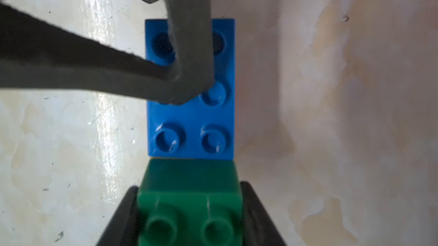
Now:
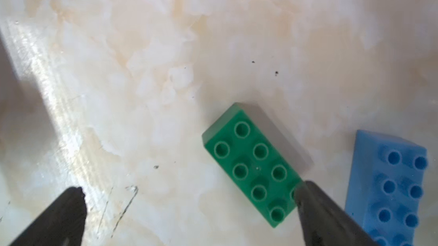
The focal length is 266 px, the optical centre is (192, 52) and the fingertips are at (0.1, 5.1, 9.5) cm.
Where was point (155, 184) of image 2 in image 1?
out of view
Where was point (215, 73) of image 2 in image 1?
out of view
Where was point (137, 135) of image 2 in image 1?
[385, 225]
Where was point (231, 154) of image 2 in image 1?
out of view
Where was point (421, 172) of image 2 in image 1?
out of view
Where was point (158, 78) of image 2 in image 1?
[435, 175]
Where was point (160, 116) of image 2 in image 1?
[420, 216]
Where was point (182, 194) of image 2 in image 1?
out of view
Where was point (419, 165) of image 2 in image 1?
out of view
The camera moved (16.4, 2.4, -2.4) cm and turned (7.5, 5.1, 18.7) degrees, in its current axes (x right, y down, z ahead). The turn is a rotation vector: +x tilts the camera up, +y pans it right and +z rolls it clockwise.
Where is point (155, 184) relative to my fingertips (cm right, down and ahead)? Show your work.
Match in image 1: out of view, so can't triangulate
Depth by eye ≈ 17.9 cm
Right of the camera ≈ -2.5 cm
Down from the camera ≈ 8.3 cm
Offset = (right, down, depth) - fingertips = (-2.5, 8.3, 17.9) - (0.1, 5.1, 9.5) = (-2.6, 3.2, 8.4) cm
Would closing now pinch that exact spot? no
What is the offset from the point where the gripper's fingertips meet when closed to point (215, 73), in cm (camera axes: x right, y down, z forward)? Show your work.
Match in image 1: out of view, so can't triangulate
Depth by eye ≈ 18.1 cm
Right of the camera = (x - centre x) * depth / focal length = (215 - 192) * 18.1 / 266 = 1.6 cm
Down from the camera = (y - centre y) * depth / focal length = (73 - 52) * 18.1 / 266 = 1.4 cm
Offset = (right, down, depth) - fingertips = (1.6, 1.4, 18.1) - (0.1, 5.1, 9.5) = (1.5, -3.7, 8.6) cm
Would closing now pinch that exact spot? no
